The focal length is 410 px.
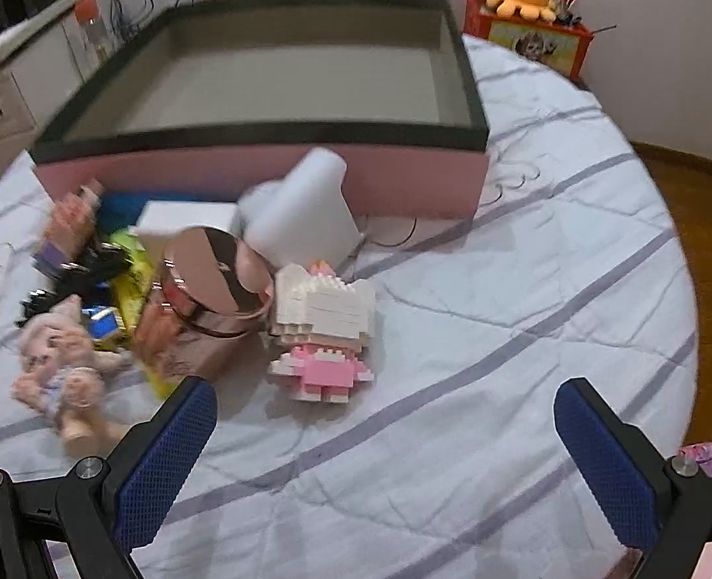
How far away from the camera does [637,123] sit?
1196 millimetres

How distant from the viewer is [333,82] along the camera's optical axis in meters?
0.29

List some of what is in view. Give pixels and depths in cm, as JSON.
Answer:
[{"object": "doll", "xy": [63, 363], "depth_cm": 14.1}, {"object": "rose-gold cylinder", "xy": [211, 294], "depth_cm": 13.6}, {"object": "open pink box", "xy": [207, 175], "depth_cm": 20.2}]

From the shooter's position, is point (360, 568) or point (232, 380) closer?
point (360, 568)

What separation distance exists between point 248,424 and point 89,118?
0.853 ft

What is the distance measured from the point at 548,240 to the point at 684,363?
0.11 meters

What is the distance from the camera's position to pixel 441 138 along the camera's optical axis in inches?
6.92

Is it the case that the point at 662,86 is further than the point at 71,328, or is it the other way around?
the point at 662,86

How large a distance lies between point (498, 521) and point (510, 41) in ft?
3.50

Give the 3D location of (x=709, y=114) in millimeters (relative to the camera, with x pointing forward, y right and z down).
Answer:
(1063, 1436, -701)

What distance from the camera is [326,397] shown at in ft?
0.52

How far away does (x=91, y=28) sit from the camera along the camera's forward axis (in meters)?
0.76

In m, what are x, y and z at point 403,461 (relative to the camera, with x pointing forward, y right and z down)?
(0.149, 0.018, 0.067)

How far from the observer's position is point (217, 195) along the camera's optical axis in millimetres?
213

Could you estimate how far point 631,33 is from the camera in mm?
899

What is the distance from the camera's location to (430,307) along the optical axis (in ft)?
0.61

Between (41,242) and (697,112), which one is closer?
(41,242)

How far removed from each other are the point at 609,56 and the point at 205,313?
4.815ft
